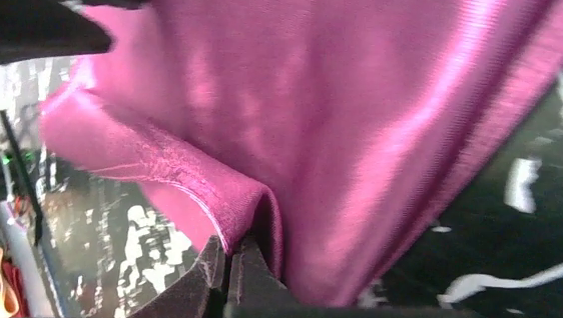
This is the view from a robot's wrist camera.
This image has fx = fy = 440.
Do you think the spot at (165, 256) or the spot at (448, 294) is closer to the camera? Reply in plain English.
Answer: Of the spot at (165, 256) and the spot at (448, 294), the shallower in depth is the spot at (448, 294).
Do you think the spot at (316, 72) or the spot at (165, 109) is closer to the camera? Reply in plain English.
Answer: Of the spot at (316, 72) and the spot at (165, 109), the shallower in depth is the spot at (316, 72).
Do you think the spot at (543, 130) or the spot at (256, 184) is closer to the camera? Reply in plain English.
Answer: Of the spot at (543, 130) and the spot at (256, 184), the shallower in depth is the spot at (543, 130).
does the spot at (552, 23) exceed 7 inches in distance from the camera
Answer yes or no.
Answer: no
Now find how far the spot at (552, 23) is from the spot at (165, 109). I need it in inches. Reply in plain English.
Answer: The spot at (552, 23) lies at a distance from the spot at (165, 109) of about 6.2 inches.
